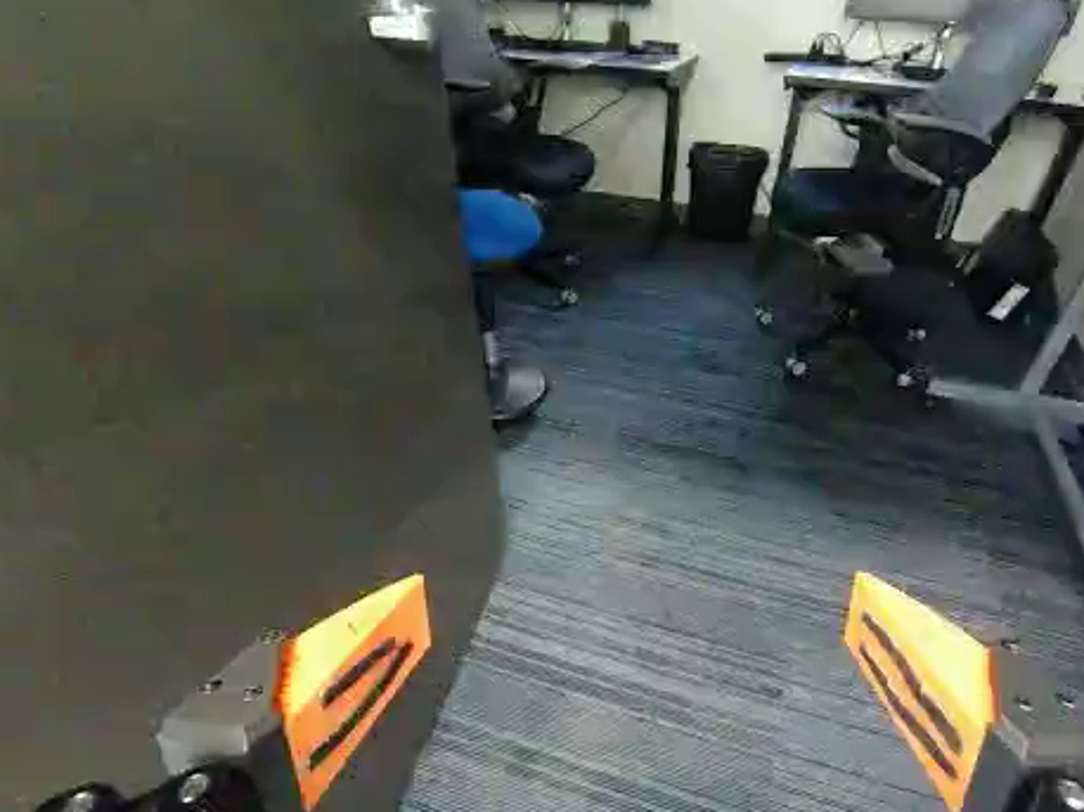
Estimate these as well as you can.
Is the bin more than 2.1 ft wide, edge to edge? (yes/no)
No.
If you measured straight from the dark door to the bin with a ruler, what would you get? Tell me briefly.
Approximately 9.0 ft.
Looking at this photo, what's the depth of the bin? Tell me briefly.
Close to 8.8 ft.
